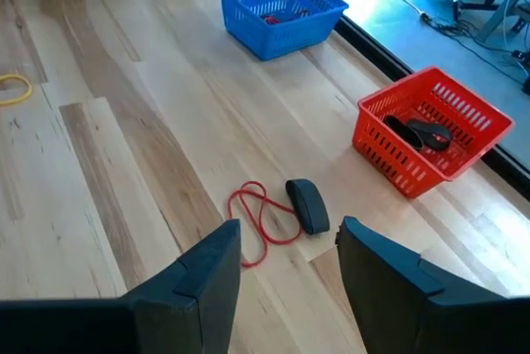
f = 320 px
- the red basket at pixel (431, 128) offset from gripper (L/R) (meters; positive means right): 0.183
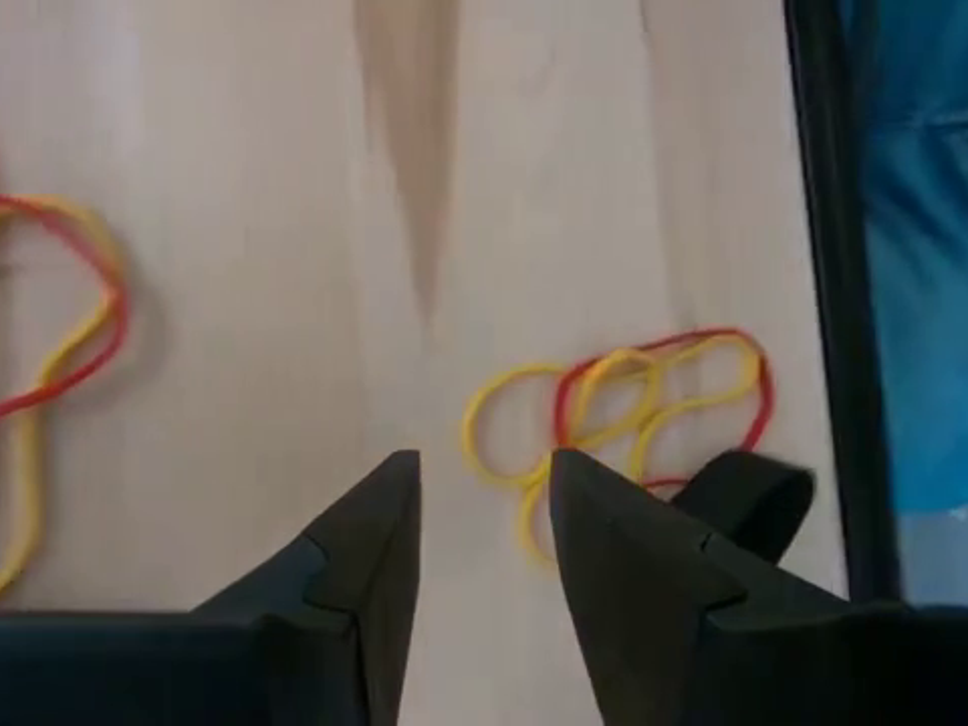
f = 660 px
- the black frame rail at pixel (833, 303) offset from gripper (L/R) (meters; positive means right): 0.112
